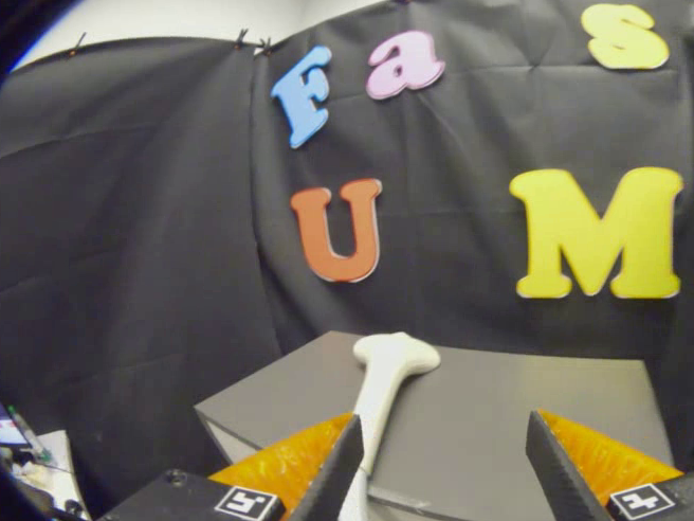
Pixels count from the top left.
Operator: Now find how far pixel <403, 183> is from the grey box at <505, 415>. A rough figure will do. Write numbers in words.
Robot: six hundred fifty-one millimetres
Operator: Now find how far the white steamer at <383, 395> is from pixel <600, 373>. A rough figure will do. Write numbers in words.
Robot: two hundred seventy-five millimetres
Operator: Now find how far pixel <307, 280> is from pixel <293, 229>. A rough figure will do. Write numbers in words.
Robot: one hundred eighty-three millimetres
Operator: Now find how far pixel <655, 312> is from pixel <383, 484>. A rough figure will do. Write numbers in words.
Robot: six hundred seventy-two millimetres
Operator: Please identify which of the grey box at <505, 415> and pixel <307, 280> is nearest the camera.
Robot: the grey box at <505, 415>
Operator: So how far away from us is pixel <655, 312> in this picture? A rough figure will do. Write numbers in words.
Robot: four hundred eighty-three millimetres
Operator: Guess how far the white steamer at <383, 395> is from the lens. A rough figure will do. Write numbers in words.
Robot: three hundred thirty-three millimetres
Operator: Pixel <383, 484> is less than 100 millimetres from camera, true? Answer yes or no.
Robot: no
